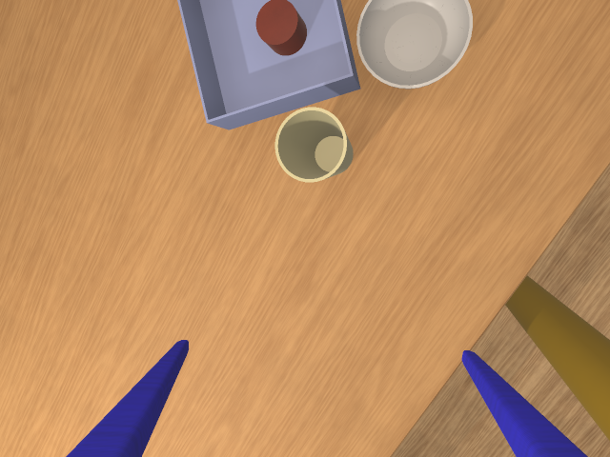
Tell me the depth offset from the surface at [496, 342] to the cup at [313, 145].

approx. -824mm

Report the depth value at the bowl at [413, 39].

approx. 440mm

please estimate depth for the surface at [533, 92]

approx. 419mm

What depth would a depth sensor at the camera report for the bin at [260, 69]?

approx. 490mm

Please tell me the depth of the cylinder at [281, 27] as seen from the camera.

approx. 439mm

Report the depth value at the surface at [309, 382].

approx. 515mm

